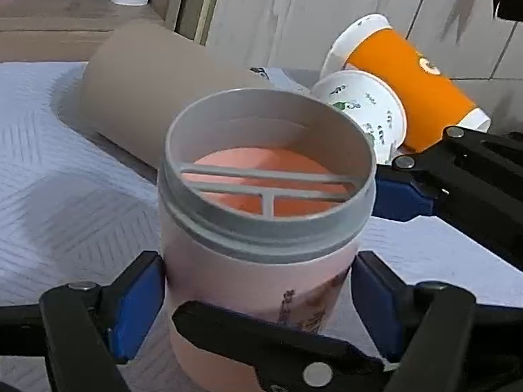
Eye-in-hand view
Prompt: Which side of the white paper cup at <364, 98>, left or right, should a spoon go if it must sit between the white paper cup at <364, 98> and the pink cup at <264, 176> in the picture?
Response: left

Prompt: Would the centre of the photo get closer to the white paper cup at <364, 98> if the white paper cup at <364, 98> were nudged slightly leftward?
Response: yes

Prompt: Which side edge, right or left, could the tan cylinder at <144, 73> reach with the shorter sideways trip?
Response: left

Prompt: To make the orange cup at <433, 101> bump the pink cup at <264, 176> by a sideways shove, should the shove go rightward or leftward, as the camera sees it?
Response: leftward

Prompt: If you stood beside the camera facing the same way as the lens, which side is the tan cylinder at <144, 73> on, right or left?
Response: left

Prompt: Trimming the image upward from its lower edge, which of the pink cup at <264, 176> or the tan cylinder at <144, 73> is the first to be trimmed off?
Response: the pink cup

